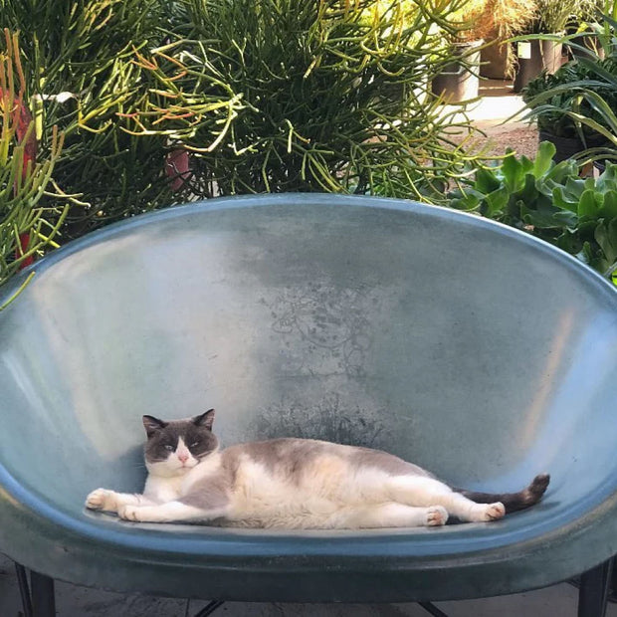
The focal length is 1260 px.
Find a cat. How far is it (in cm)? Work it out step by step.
Position in the image: (293, 485)
Endpoints: (98, 489), (535, 501)
Apparent size = √((535 − 98)² + (501 − 489)²) = 437 px
Physical size ≈ 67.2 cm
Depth = focal length × physical size ÷ apparent size = 1260 × 67.2 ÷ 437 = 193.8 cm
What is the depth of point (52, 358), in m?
1.942
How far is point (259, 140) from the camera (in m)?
2.738
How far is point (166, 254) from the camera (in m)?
2.203
